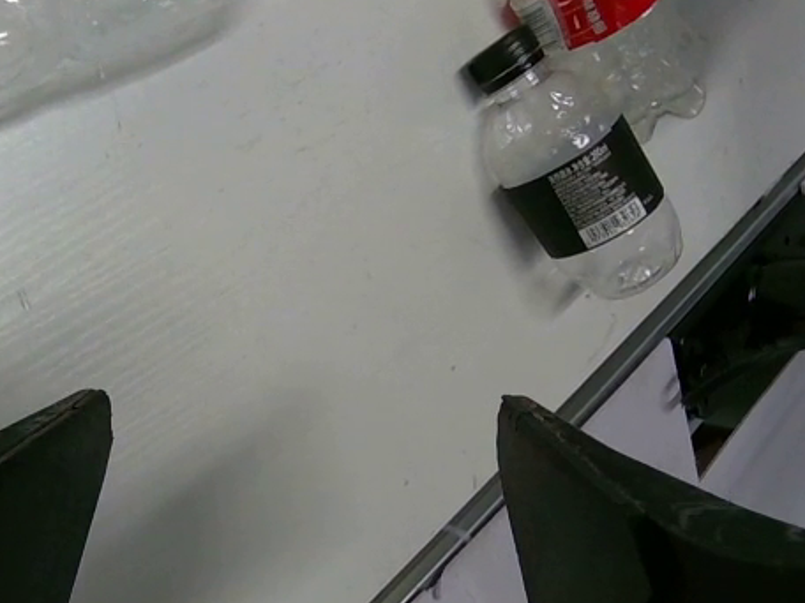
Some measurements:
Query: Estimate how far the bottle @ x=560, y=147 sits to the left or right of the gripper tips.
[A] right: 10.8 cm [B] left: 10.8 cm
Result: A
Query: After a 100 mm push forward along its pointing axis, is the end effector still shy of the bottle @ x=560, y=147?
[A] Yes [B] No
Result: A
